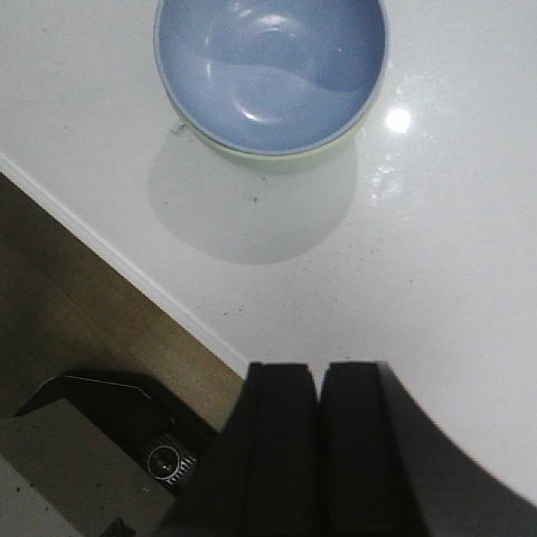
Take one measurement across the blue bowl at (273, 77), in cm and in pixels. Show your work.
Real size ≈ 12.8 cm
Edges: (162, 78), (380, 78)
Size in the image = 380 − 162 = 218 px
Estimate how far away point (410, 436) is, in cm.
8.9
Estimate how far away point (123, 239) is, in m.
0.361
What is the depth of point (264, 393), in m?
0.104
